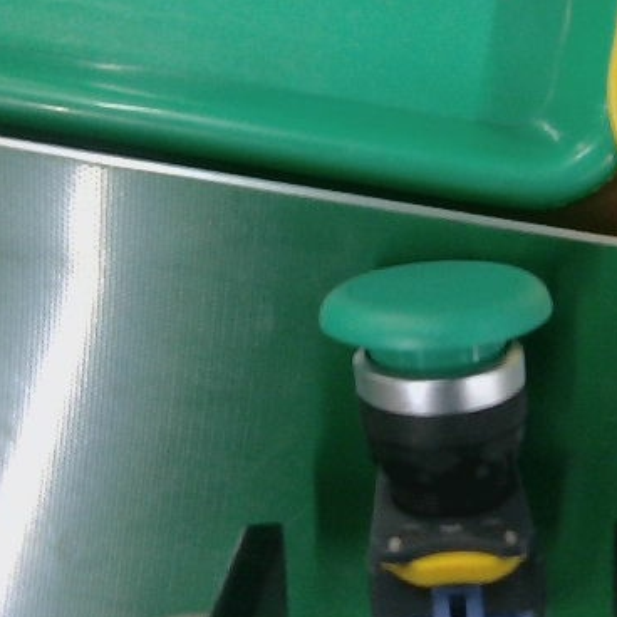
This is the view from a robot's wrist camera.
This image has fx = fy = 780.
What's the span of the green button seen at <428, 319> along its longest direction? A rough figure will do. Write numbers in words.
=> Four centimetres
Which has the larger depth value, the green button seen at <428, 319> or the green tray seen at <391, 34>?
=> The green tray
